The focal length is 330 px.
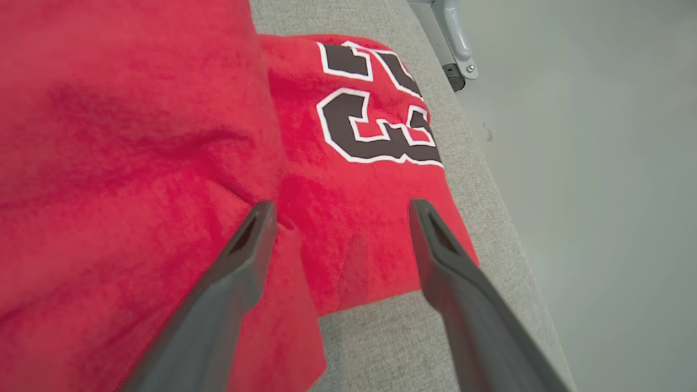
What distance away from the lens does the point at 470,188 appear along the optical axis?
22.5 centimetres

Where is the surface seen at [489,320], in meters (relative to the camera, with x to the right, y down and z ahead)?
(0.028, 0.025, 0.069)

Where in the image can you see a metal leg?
(451, 16)

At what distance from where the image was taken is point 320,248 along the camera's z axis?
13.3 centimetres

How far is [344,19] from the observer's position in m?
0.229

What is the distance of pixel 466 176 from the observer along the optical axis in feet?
0.741

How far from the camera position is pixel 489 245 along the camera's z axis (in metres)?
0.217

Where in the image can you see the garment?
(64, 163)

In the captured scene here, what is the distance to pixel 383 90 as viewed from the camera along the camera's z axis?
0.539 feet

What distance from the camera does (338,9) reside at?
0.232 metres

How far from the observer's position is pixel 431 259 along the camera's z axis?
8.6 cm
